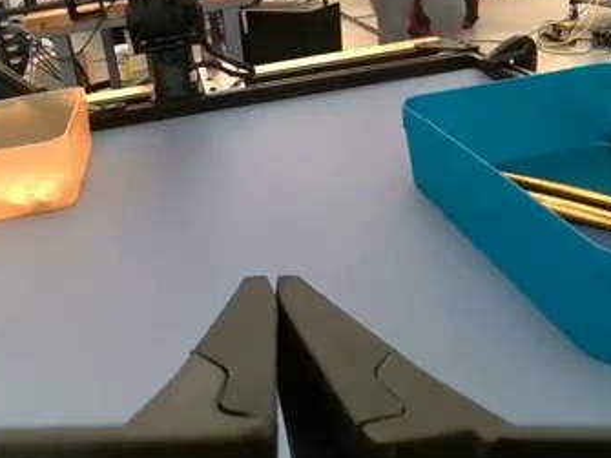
**Question:** Which is the far one, the spot at pixel (101, 318) or the spot at pixel (228, 156)?
**Answer:** The spot at pixel (228, 156)

**Question:** Which is the far one, the spot at pixel (414, 234) or the spot at pixel (103, 349)?
**Answer:** The spot at pixel (414, 234)

**Question:** Which is the far one, the spot at pixel (241, 305) or the spot at pixel (434, 395)?
**Answer:** The spot at pixel (241, 305)

**Question:** What's the z-distance of the spot at pixel (170, 404) from the camera? Use inches.
**Answer:** 2.4 inches

